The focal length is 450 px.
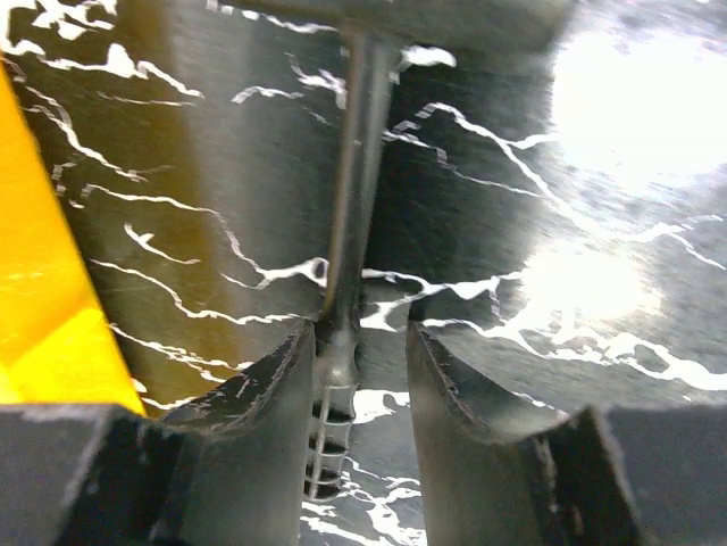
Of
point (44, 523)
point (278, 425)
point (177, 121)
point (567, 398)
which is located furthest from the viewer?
point (567, 398)

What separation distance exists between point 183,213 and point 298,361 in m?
0.071

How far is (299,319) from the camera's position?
0.525ft

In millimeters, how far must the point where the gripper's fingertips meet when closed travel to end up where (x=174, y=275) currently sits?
73

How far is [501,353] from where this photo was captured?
0.487ft

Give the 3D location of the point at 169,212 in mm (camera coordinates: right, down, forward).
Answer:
(-66, -22, 147)

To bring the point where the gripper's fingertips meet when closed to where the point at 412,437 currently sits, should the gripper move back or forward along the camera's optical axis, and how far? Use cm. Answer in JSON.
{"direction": "forward", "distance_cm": 3.2}

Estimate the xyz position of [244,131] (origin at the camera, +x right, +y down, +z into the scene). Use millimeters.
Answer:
(-35, -42, 127)

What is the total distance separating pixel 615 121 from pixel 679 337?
0.070m

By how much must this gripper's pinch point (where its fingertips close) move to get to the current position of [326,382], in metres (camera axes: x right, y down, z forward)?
(-0.014, 0.020, 0.019)

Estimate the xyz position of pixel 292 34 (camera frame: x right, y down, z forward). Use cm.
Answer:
(-1.9, -6.1, 11.0)

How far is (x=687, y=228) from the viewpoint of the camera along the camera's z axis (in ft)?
0.374

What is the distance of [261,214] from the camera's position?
14.0cm

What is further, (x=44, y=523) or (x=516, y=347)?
(x=516, y=347)

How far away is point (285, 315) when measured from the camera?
161 millimetres

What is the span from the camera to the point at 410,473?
193 mm

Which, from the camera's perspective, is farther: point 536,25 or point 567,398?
point 567,398

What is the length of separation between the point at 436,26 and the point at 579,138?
4.4 centimetres

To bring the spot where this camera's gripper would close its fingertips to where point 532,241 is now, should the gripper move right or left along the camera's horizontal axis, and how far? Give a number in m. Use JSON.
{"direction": "right", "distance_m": 0.048}

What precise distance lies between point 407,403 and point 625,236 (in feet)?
0.314

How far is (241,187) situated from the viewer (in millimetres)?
137

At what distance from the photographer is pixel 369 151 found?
0.118 metres

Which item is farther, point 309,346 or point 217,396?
point 309,346

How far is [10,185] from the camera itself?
0.132 meters

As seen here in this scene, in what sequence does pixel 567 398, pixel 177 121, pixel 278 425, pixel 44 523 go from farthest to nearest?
pixel 567 398 > pixel 177 121 > pixel 278 425 > pixel 44 523

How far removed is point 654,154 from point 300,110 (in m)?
0.090

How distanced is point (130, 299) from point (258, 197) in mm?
78
